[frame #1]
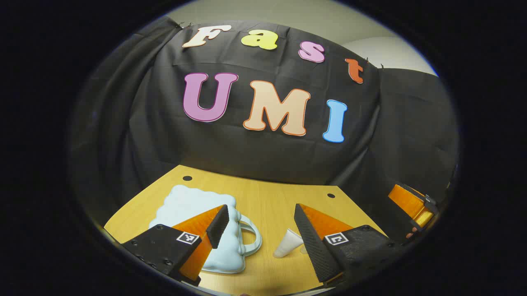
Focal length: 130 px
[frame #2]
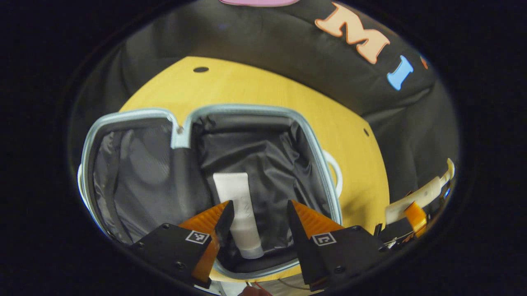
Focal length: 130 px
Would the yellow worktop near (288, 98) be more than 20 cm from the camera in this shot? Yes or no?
yes
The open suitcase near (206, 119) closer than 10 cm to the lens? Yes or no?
no
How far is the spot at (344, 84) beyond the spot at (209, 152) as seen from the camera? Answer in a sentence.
The spot at (344, 84) sits 22.8 cm further back.
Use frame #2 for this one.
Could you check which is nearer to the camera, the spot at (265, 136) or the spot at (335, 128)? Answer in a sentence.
The spot at (265, 136) sits closer.
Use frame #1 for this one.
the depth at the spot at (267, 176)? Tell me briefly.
Approximately 76.5 cm.
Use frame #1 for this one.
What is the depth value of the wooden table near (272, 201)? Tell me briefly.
56.4 cm or so.
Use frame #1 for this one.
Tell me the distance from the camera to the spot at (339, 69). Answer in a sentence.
It's 59.0 cm away.
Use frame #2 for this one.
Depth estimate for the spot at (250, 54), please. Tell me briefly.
37.2 cm or so.
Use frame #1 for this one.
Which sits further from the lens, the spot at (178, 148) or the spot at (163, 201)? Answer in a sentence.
The spot at (178, 148) is deeper.
